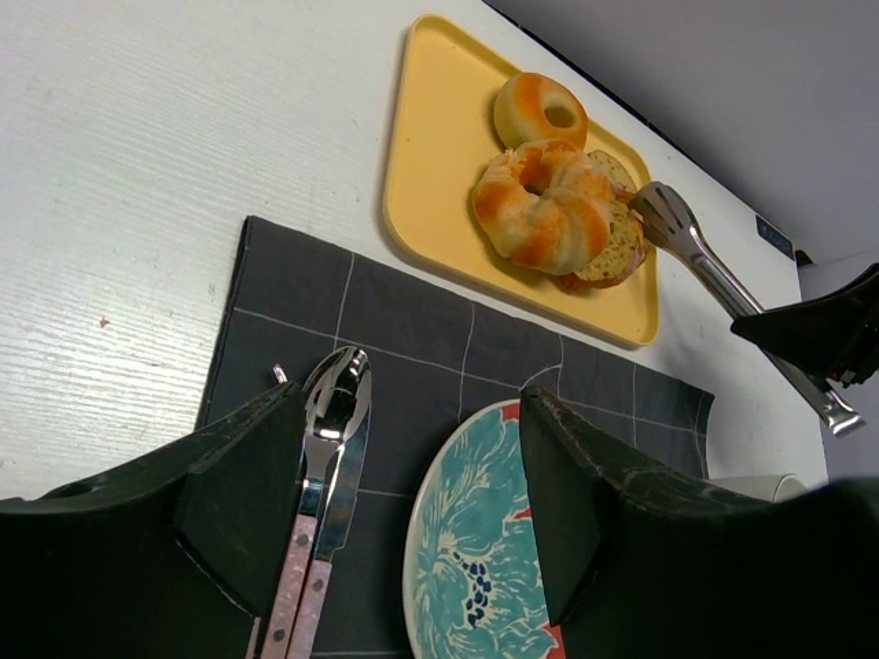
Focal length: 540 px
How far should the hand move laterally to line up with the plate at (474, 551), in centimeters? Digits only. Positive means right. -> 3.4
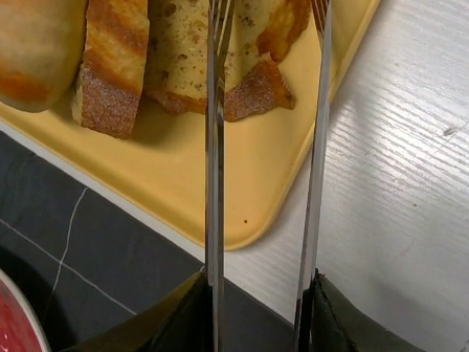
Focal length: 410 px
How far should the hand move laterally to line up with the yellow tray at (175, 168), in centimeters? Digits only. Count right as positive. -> -5.3
